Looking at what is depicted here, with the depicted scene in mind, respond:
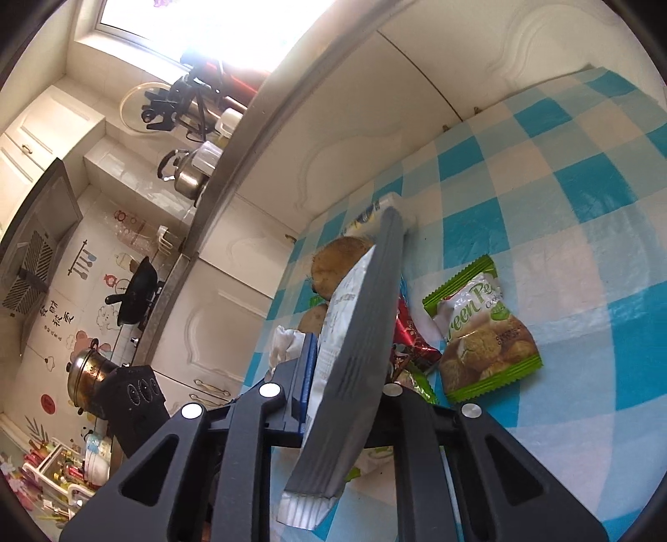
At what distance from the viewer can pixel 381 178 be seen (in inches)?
14.00

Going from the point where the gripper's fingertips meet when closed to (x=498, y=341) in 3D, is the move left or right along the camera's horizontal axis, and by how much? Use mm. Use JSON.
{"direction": "right", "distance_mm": 83}

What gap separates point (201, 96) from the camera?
2.008 feet

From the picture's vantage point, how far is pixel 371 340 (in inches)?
2.58

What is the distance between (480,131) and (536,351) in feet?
0.81

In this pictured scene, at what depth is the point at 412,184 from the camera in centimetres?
28.3

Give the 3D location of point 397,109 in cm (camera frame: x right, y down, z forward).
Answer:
(7.9, -21.5, 27.5)

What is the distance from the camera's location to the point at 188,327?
723 millimetres

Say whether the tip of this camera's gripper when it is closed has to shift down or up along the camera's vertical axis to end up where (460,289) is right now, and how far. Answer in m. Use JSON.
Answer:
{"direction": "up", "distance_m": 0.028}

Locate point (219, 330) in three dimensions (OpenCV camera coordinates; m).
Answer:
(-0.390, 0.182, 0.790)

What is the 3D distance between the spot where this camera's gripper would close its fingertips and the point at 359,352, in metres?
0.07

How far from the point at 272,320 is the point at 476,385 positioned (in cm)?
33.4

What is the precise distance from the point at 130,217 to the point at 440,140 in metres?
1.48

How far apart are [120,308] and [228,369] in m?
0.48

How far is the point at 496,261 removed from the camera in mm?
151

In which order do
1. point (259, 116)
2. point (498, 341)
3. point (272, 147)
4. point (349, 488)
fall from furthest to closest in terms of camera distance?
1. point (272, 147)
2. point (259, 116)
3. point (349, 488)
4. point (498, 341)

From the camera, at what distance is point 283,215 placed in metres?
0.52

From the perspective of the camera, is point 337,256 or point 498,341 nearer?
point 498,341

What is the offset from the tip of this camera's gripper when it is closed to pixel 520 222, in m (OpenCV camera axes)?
(0.130, -0.075, 0.016)

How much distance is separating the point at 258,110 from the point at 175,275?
63.2 centimetres

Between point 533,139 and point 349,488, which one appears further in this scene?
point 533,139

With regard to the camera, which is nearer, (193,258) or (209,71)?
(209,71)

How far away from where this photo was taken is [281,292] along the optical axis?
423 millimetres

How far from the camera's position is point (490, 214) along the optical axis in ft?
0.57

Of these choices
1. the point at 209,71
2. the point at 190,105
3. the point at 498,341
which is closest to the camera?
the point at 498,341

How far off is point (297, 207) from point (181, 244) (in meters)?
0.87

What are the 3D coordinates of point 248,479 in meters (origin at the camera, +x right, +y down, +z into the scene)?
(-0.019, 0.045, 0.041)
